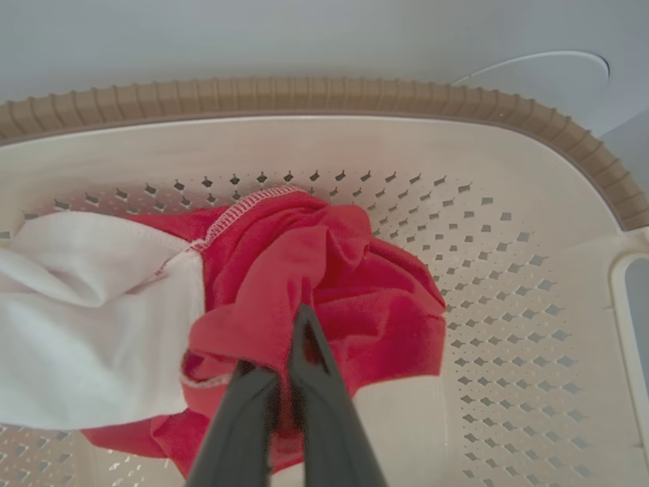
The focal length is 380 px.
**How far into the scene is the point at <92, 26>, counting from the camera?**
Roughly 14.5 cm from the viewpoint.

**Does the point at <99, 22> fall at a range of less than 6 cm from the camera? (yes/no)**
no

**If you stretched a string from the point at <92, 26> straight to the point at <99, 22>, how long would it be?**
They're about 0.3 cm apart.

